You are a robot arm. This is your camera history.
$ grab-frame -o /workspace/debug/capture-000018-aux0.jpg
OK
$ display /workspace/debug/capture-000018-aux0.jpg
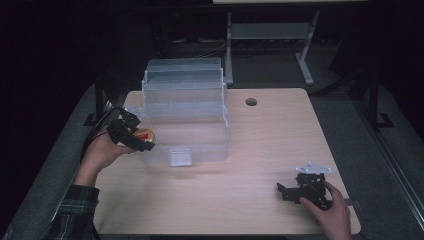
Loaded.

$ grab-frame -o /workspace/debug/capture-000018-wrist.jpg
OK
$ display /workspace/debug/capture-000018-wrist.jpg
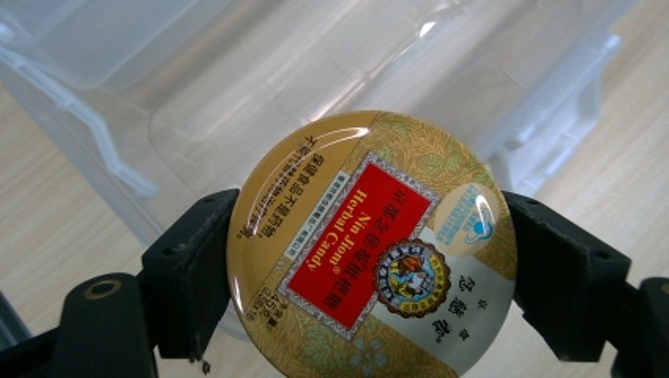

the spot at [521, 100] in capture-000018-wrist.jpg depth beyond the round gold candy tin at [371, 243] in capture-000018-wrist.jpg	0.162m
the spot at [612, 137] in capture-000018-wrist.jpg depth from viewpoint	0.232m
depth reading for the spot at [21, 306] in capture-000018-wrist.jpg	0.222m
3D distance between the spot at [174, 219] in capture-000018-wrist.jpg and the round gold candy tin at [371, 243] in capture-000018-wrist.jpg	0.191m
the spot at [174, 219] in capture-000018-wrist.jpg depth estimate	0.229m
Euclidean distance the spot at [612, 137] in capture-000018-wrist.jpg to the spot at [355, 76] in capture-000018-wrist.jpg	0.181m
